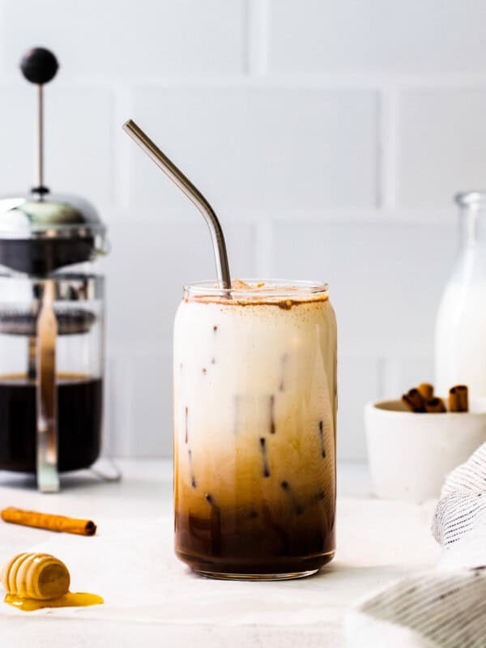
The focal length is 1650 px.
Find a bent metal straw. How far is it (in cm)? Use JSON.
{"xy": [189, 195], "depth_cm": 75.3}
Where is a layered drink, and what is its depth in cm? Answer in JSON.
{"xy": [256, 430], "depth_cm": 73.6}
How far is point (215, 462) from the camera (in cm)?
74.1
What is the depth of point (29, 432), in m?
0.960
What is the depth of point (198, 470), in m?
0.746
